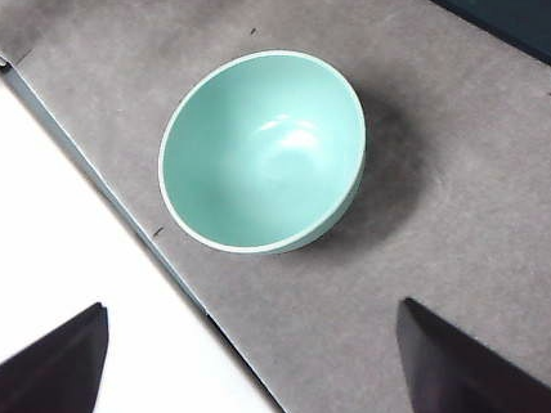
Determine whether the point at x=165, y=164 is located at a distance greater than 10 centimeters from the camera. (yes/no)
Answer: yes
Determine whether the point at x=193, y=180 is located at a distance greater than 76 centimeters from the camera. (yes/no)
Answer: no
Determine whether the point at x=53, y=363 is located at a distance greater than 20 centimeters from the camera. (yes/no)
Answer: no
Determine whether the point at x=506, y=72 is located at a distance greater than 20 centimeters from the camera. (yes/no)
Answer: yes
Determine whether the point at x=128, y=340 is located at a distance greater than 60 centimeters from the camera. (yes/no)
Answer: no
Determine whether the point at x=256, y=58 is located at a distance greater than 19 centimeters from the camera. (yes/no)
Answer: yes
